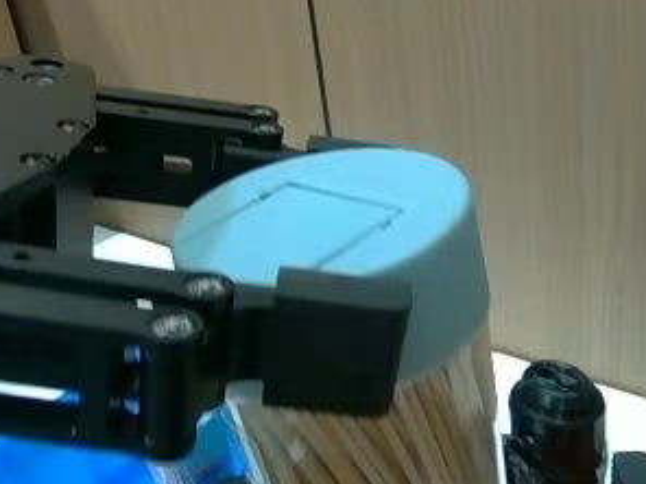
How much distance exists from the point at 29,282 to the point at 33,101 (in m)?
0.054

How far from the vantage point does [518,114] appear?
0.553m

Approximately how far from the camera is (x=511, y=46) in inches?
21.04

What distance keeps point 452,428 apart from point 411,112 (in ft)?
1.597

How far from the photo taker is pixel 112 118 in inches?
7.00

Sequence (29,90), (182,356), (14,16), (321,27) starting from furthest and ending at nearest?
1. (14,16)
2. (321,27)
3. (29,90)
4. (182,356)

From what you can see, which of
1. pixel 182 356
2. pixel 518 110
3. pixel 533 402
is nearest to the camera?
pixel 182 356

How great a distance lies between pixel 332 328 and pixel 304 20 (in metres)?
0.537

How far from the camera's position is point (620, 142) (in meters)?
0.512

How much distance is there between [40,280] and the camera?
0.125 metres

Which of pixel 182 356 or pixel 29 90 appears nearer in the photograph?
pixel 182 356

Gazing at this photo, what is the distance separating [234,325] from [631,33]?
416mm

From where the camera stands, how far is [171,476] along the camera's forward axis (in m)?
0.498

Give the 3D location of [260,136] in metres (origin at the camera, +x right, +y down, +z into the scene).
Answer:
(-0.012, -0.022, 0.178)

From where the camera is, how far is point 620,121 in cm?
50.5

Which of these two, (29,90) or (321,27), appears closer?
(29,90)

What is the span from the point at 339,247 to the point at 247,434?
1.44 inches

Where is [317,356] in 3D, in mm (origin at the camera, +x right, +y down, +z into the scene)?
(-1, 18, 136)

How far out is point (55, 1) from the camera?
832 millimetres

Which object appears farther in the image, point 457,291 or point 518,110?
point 518,110

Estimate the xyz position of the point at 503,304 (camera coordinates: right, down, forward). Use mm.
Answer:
(135, 46, 633)

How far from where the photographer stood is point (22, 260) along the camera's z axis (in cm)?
12.8

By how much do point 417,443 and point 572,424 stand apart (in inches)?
8.71
